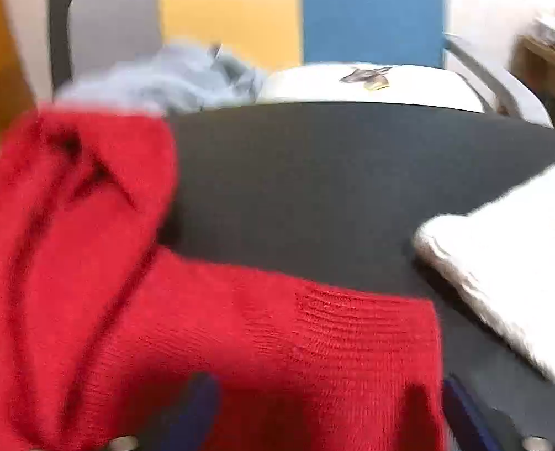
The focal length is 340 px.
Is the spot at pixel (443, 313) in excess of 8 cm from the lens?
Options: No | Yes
Yes
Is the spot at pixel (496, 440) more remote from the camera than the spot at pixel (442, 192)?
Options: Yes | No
No
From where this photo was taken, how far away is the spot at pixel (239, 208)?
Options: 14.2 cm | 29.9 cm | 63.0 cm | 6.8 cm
29.9 cm
